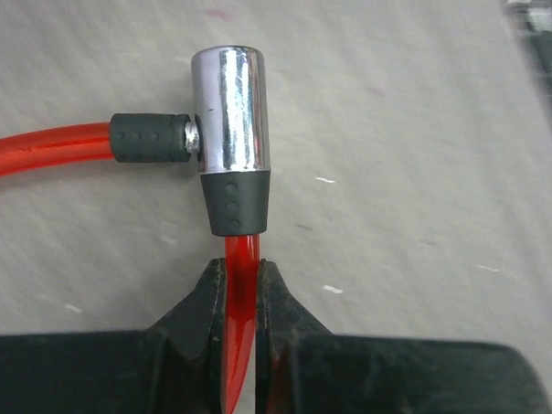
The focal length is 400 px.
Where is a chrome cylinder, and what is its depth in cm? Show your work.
Location: (228, 70)
Edge pixels: (226, 46), (234, 170)
Apparent size = √((234 - 226)² + (170 - 46)²) = 124 px
Physical size ≈ 3.8 cm
Distance from the camera = focal length · physical size / apparent size = 400 · 3.8 / 124 = 12.3 cm
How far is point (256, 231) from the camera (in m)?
0.13
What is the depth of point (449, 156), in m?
0.17
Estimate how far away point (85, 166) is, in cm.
15.4
